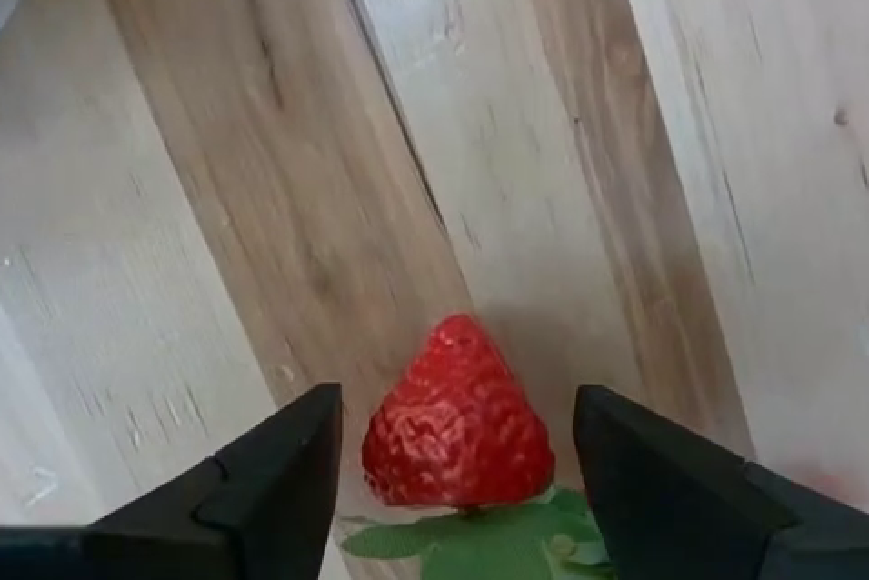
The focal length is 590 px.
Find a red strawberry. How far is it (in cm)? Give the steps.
Position in the image: (457, 422)
Edge pixels: (367, 484), (521, 387)
Apparent size = √((521 - 367)² + (484 - 387)²) = 182 px
Physical size ≈ 3.1 cm
Depth = focal length × physical size / apparent size = 590 × 3.1 / 182 = 10.0 cm
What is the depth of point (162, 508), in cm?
6.1
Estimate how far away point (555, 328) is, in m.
0.113
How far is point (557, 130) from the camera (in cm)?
10.7
